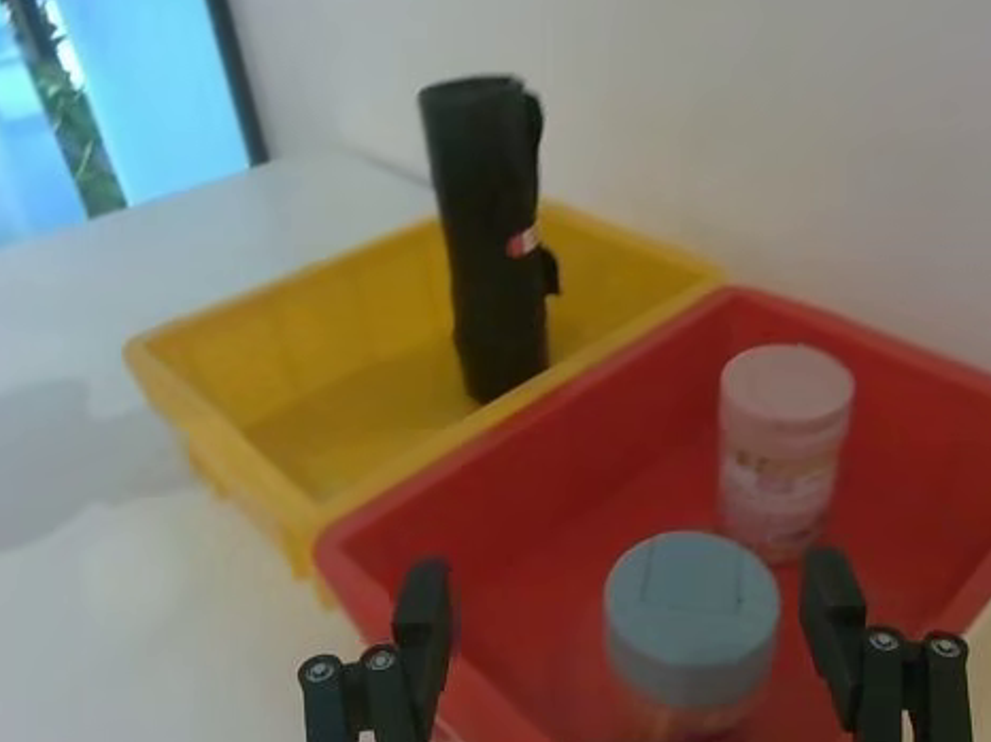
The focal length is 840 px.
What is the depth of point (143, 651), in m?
0.329
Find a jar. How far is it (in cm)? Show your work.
Pixel: (690, 602)
Endpoints: (607, 641), (775, 641)
Span in the image = 775 - 607 = 168 px
Real span ~ 4.5 cm
Depth = focal length * real span / span in the image = 840 * 4.5 / 168 = 22.5 cm
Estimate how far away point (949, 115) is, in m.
0.365
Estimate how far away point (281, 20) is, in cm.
73.9
